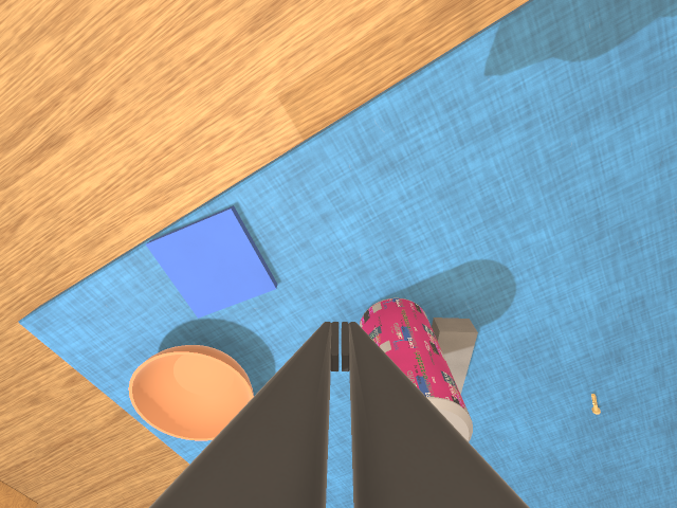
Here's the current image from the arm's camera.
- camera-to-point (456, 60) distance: 0.237 m
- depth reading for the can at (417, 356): 0.244 m
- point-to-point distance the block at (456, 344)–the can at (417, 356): 0.090 m
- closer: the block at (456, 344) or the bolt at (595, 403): the block
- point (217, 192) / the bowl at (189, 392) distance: 0.838 m
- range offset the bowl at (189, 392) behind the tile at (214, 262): 0.068 m
